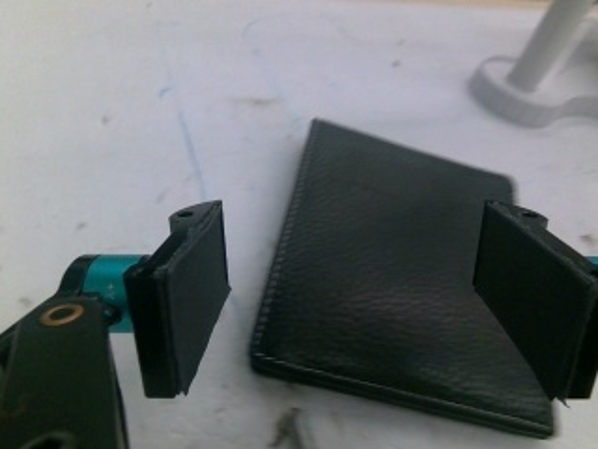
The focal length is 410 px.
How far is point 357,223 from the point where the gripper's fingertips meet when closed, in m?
0.05

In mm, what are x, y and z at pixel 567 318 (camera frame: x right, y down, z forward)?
(50, 17, 72)

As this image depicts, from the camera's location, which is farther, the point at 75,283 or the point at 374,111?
the point at 374,111

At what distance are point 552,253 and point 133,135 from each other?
0.17 meters

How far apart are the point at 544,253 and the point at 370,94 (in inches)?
7.06

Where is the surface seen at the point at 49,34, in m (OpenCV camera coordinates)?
(-0.132, -0.101, 0.219)

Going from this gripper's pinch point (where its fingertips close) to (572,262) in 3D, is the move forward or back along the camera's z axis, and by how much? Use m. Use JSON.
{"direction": "back", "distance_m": 0.040}

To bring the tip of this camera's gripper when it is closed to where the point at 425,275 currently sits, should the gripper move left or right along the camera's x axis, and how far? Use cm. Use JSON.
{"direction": "right", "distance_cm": 3.3}

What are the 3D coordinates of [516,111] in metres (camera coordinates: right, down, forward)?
(0.134, -0.069, 0.242)

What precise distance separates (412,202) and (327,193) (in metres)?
0.04

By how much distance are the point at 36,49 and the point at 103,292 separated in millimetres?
192

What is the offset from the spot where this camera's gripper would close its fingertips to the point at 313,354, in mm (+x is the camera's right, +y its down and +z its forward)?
(-10, 33, 12)

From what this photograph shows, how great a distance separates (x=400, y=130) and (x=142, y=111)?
13.2cm

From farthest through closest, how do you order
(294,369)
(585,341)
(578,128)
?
(578,128), (294,369), (585,341)

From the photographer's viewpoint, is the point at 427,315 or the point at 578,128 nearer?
the point at 427,315

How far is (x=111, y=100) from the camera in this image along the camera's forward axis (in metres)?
0.20

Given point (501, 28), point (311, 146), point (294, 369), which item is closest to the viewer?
point (294, 369)

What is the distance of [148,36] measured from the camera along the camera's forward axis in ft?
0.77

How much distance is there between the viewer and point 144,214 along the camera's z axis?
0.516ft

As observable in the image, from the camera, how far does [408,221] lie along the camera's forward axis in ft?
0.54

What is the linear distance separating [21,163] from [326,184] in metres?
0.12

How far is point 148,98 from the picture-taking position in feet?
0.66

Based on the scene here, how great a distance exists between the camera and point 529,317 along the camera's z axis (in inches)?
3.27

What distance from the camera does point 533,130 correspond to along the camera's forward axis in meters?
0.25

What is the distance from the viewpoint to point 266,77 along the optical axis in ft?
0.75

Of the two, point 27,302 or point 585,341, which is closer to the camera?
point 585,341

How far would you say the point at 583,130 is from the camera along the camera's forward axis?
25.8cm
